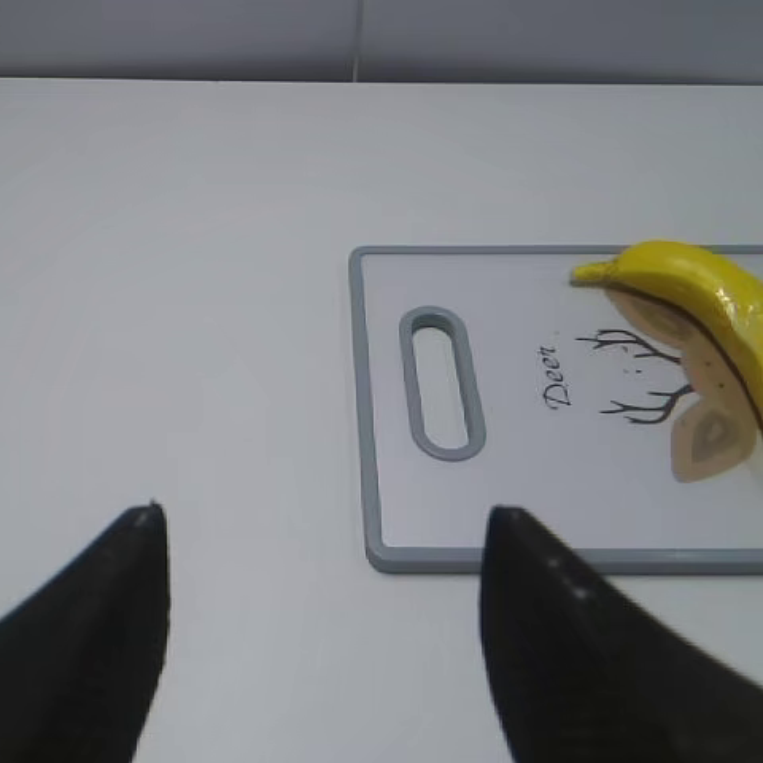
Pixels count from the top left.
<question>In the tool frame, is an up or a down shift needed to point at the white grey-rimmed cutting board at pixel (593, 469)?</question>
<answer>Down.</answer>
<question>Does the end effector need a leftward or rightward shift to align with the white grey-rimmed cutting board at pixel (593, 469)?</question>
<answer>Right.</answer>
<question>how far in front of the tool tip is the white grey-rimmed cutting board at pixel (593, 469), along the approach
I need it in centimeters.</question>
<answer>26.0 cm.</answer>
